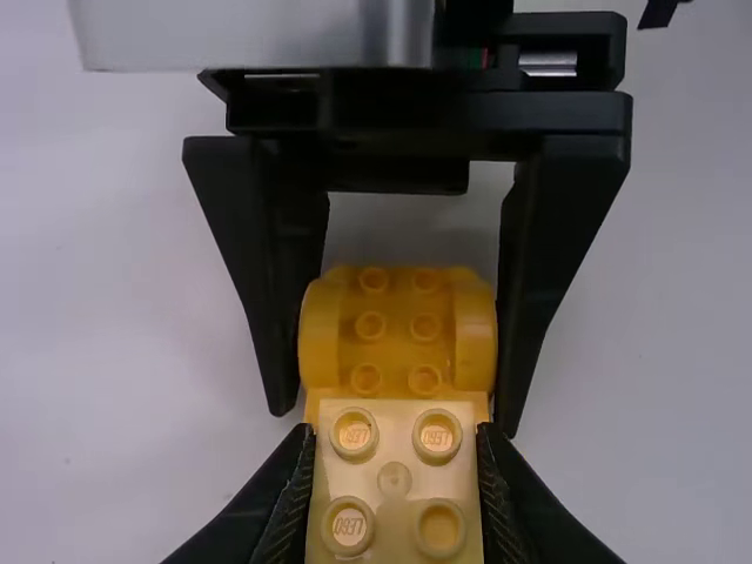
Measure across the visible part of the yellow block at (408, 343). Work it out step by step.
Actual size ≈ 5.4 cm
Edge pixels: (298, 347), (495, 341)
Size in pixels = √((495 - 298)² + (347 - 341)²) = 197 px
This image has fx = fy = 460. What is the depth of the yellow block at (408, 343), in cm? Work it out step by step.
Depth = focal length × actual size / size in pixels = 460 × 5.4 / 197 = 12.6 cm
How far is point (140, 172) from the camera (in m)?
0.209
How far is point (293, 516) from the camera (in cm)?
7.6
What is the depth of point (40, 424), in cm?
14.9
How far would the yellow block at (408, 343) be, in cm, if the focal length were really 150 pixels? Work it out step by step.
Depth = focal length × actual size / size in pixels = 150 × 5.4 / 197 = 4.1 cm
